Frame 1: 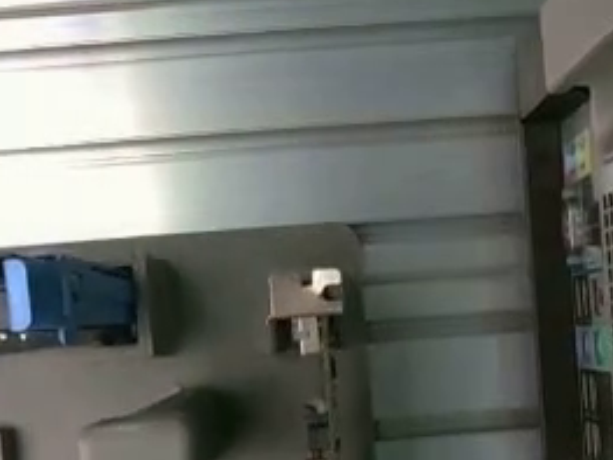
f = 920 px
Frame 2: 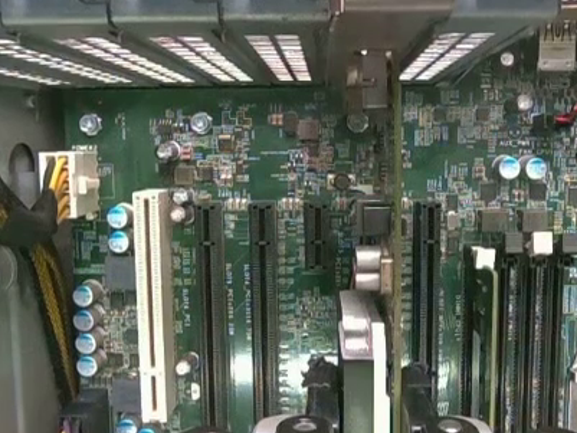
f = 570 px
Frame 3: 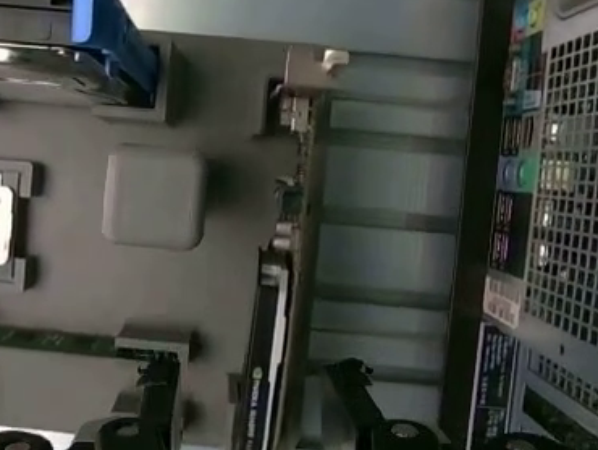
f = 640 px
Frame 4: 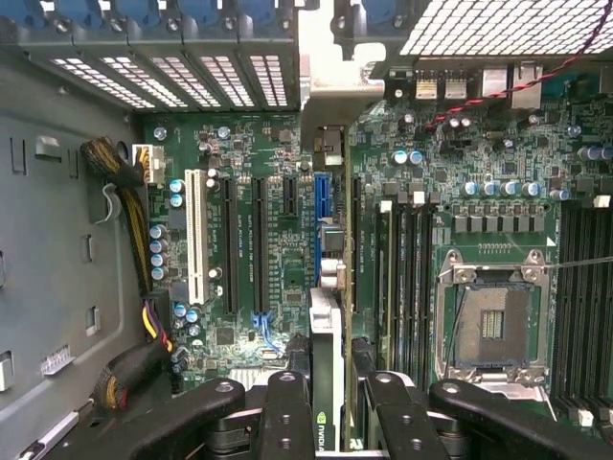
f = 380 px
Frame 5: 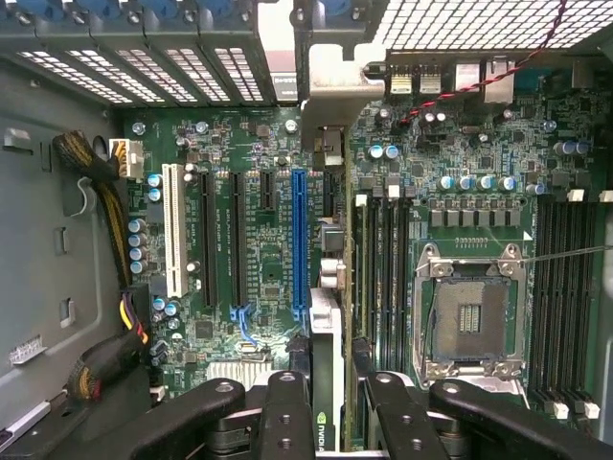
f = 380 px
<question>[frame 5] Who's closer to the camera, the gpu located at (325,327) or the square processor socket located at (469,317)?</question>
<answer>the gpu</answer>
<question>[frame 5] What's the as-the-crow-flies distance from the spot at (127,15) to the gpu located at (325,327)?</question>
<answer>~13.5 centimeters</answer>
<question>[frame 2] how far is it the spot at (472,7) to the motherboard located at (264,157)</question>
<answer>~12.3 centimeters</answer>
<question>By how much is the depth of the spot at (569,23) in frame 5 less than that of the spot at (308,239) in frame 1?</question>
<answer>19.1 centimeters</answer>
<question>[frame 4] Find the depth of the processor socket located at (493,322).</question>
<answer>~25.4 centimeters</answer>
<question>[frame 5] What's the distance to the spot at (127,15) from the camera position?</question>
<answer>~13.6 centimeters</answer>
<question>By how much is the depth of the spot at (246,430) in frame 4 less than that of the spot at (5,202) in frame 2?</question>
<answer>6.2 centimeters</answer>
